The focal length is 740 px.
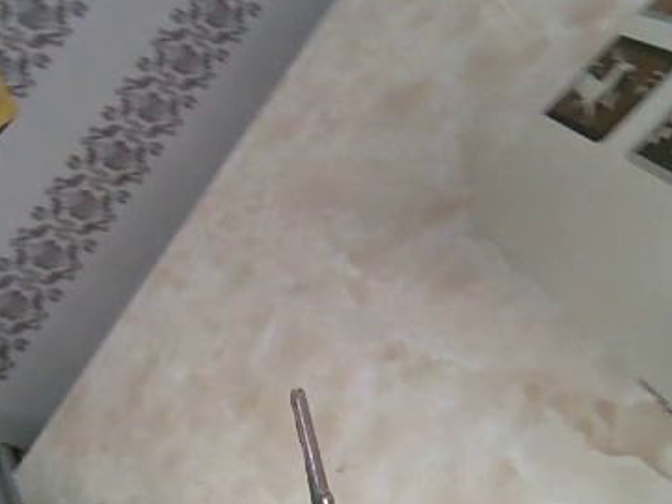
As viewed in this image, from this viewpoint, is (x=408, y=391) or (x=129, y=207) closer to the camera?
(x=408, y=391)

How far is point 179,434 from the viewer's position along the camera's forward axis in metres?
0.500

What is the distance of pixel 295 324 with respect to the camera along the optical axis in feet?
1.565

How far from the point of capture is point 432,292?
1.315 feet

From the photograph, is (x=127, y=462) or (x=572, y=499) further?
(x=127, y=462)

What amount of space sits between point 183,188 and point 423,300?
435 millimetres

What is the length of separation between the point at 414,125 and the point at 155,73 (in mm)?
340

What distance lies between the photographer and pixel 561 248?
237mm

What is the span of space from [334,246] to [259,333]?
0.259ft

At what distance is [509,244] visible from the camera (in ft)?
0.838

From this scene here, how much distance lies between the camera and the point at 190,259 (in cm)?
65.0

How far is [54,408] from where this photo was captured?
74.1 cm

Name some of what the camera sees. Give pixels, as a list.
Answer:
- key [319, 477]

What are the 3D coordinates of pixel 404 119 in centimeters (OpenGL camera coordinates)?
(4.8, 9.2, -52.5)

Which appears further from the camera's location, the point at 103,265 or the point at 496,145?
the point at 103,265

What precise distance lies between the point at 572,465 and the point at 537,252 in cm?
9.7

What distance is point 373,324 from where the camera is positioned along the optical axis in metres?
0.421

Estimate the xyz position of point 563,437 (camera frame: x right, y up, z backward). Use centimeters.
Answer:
(9.3, -7.6, -29.4)
